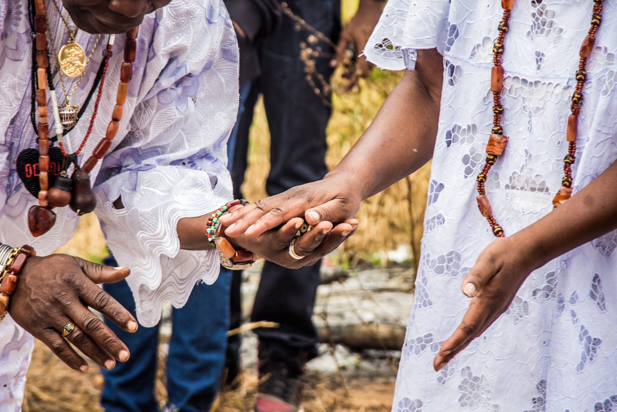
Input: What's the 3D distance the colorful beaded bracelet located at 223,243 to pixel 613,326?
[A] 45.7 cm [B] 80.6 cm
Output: A
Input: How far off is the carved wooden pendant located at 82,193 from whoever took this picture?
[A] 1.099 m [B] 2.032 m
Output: A
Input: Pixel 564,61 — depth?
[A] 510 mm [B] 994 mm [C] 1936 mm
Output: B
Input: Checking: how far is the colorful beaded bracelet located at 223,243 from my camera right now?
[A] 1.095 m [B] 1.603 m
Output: A
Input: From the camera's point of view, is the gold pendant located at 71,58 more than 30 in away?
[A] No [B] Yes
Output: B
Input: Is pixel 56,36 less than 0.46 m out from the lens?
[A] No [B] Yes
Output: A
